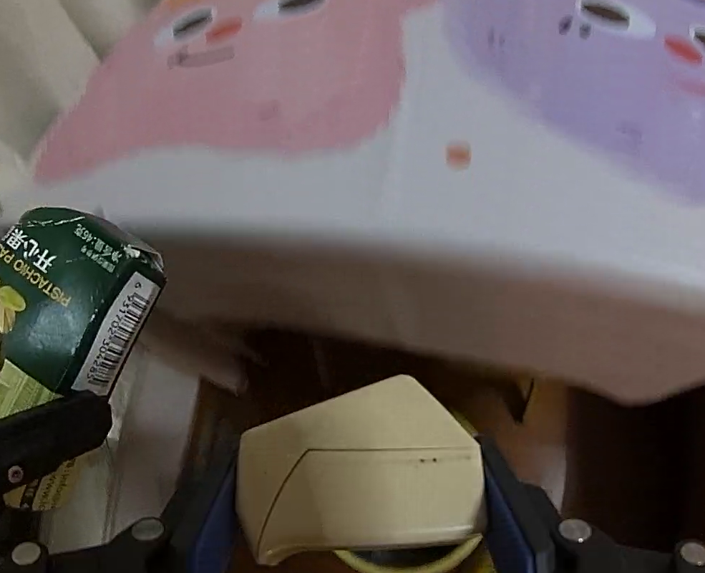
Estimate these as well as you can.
From the viewpoint of this shot, is the cream-coloured carton at 359,466 under 40 millimetres away? Return a boolean.
false
What's the z-distance of the spot at 367,191 from the camera? No need to be exact. Don't use digits.
two hundred six millimetres
What's the range from the camera to the spot at 86,38? No need to be exact. Don't use digits.
three hundred fifty-nine millimetres
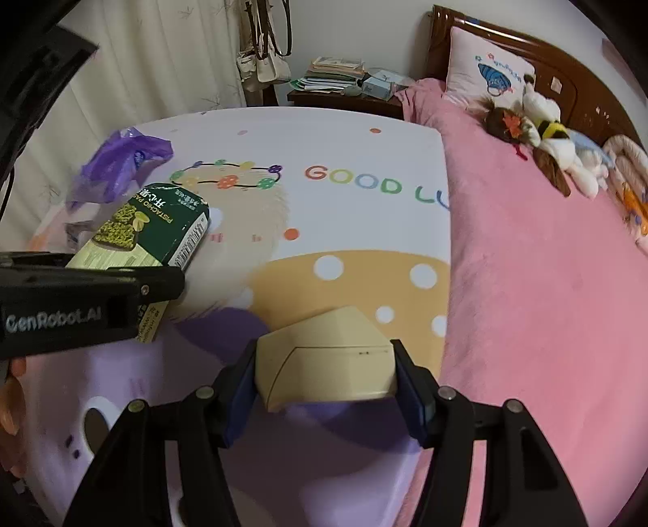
From the viewpoint of this shot, is the dark nightstand at 344,97 under 300 millimetres away? Return a boolean.
false
What's the z-distance of the beige folded carton at 324,361 from the camera? No need to be exact. Don't use digits.
ninety-seven millimetres
What's the range from the camera to the spot at 365,378? No need to be exact. Don't use digits.
ninety-three millimetres
